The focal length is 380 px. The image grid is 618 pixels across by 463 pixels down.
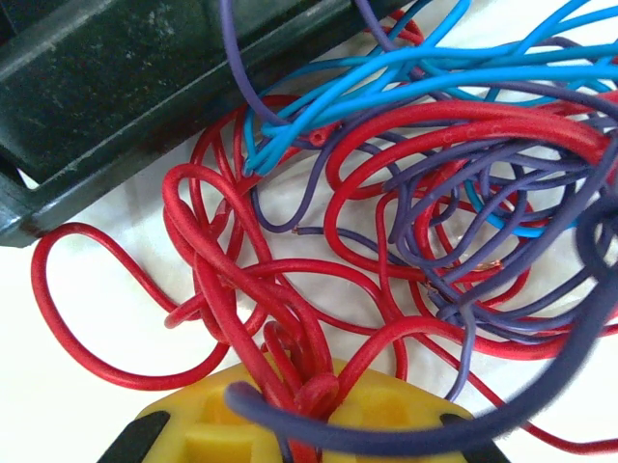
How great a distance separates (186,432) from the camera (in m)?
0.058

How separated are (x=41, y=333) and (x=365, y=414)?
0.356ft

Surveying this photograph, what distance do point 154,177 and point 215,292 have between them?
0.065 m

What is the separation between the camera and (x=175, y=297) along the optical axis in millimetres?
118

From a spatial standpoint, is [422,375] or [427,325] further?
[422,375]

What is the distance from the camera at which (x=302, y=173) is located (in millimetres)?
115

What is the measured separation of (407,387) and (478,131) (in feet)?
0.170

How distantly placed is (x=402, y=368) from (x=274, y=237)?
55 millimetres

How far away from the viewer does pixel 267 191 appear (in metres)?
0.115

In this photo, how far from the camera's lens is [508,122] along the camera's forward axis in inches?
2.79

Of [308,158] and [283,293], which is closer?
[283,293]

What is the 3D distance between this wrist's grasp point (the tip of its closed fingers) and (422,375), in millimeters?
46

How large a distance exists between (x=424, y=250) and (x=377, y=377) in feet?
0.120

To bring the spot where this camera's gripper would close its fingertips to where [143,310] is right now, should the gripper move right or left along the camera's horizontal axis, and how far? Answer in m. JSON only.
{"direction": "left", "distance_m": 0.051}

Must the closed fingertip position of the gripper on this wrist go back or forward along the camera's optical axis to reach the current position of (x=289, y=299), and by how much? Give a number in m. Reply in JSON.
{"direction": "back", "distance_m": 0.019}

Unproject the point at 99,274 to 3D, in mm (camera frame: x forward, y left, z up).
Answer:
(121, 65, -13)

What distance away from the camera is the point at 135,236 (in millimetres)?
120

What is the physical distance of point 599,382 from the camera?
0.119 metres

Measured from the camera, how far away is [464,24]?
12.1 cm

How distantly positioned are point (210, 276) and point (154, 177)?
62mm

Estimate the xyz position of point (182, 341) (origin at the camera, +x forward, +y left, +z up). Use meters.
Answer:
(0.118, 0.037, -0.033)

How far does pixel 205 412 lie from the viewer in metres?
0.065

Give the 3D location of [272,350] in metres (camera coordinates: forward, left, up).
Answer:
(0.076, 0.006, -0.023)

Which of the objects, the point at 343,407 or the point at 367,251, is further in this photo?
the point at 367,251

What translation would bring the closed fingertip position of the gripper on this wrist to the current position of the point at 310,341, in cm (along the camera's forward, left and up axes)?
(-1.9, -0.1, 1.3)
